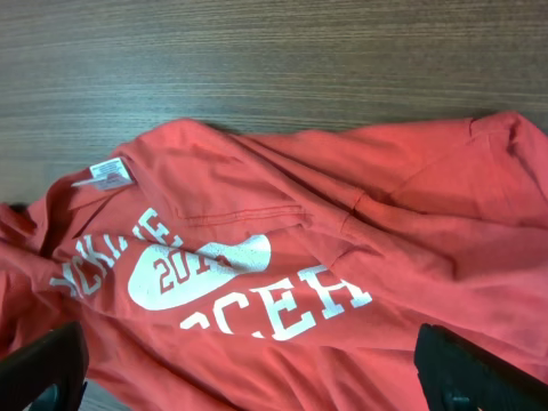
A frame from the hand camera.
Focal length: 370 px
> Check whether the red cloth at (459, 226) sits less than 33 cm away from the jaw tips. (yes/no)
yes
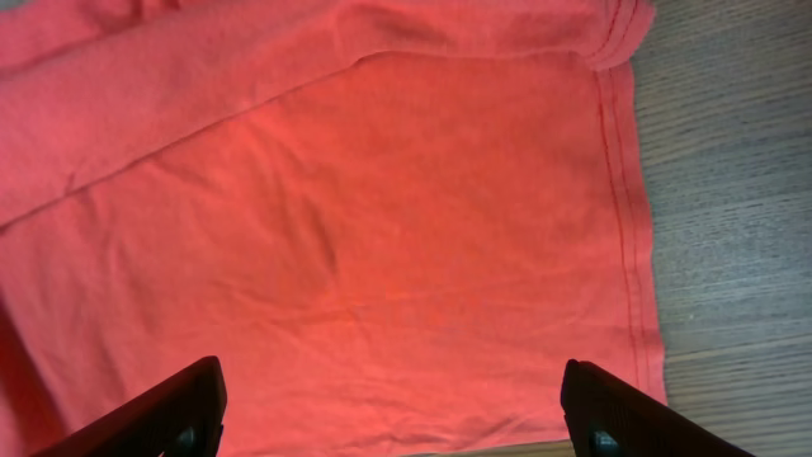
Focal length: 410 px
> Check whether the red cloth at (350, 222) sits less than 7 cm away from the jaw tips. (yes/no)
no
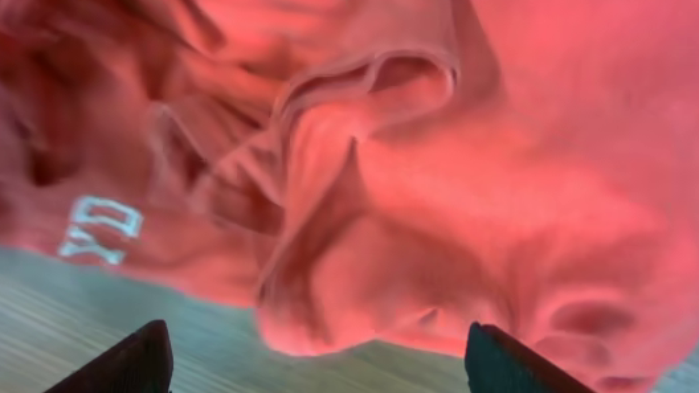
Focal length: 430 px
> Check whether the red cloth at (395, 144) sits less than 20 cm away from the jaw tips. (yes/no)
yes
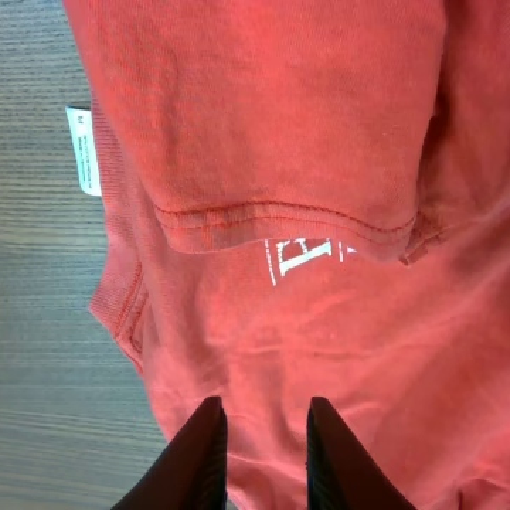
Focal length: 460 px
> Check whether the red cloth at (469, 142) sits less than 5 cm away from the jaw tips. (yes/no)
no
